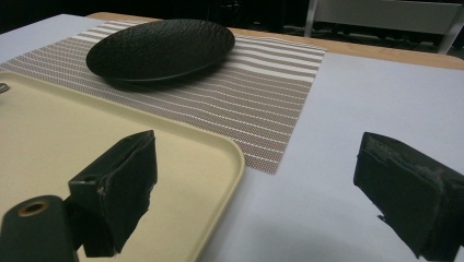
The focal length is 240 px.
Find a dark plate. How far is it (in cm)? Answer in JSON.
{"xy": [164, 46], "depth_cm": 37.0}
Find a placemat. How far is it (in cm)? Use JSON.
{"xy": [257, 103], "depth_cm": 26.6}
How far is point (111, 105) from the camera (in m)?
0.253
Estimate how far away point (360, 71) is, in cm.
30.9
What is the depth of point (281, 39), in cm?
41.3
